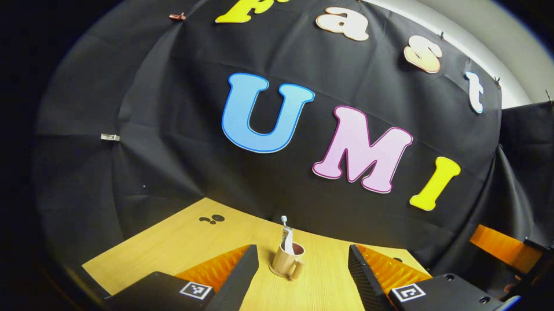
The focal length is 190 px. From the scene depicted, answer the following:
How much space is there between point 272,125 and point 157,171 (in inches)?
22.61

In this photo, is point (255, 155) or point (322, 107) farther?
point (255, 155)

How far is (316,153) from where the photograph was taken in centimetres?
69.1

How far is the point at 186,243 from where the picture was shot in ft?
1.55

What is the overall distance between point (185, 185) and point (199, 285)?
0.85 meters

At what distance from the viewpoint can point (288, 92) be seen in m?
0.66

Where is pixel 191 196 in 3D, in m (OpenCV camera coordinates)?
(-0.429, 0.218, 0.832)

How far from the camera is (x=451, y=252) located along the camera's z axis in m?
0.53

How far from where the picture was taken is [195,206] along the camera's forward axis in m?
0.74

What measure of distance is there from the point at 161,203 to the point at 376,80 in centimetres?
112.8

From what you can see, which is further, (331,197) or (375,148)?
(331,197)

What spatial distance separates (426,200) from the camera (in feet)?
2.10

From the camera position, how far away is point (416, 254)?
0.69m

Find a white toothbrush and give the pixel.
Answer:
(286, 230)

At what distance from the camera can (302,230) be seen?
2.601 feet

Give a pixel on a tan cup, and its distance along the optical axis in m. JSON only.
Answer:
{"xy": [286, 264], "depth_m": 0.451}

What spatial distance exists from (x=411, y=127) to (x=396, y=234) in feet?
1.96

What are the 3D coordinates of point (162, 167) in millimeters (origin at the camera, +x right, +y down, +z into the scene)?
(-532, 51, 736)
